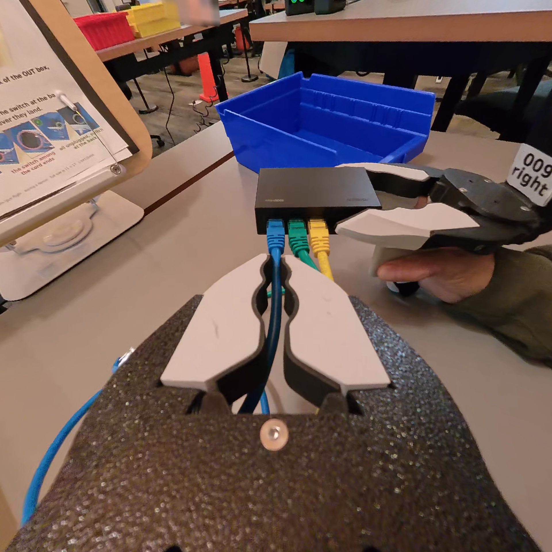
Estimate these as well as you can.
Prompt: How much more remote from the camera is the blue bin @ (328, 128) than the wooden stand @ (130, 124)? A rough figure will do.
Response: 0.17 meters

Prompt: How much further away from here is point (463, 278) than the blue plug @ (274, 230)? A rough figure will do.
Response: 0.04 meters

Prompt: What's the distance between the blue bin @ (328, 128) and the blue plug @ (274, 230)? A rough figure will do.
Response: 0.45 meters

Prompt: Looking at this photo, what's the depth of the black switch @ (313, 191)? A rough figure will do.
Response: 0.16 meters

